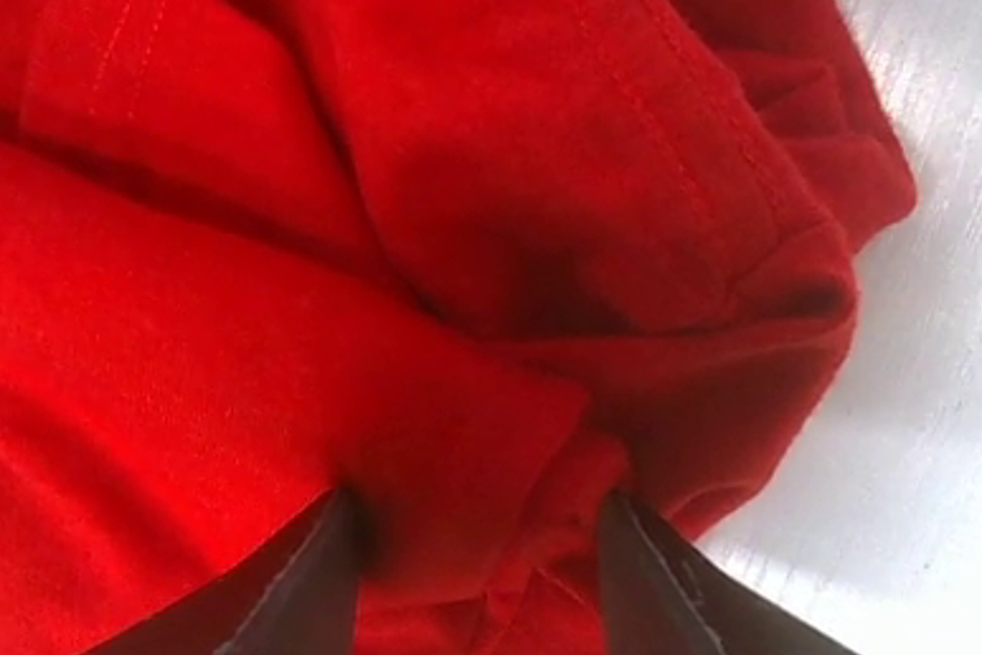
Input: Report the distance the red cloth at <417, 148> lies ahead of the fingertips along the gripper's heading. Measure in cm.
Output: 3.4 centimeters or so.
Input: State the lateral offset of the red cloth at <417, 148> with respect to the gripper tips. Measure in cm.
Output: 0.7 centimeters to the left, more or less.
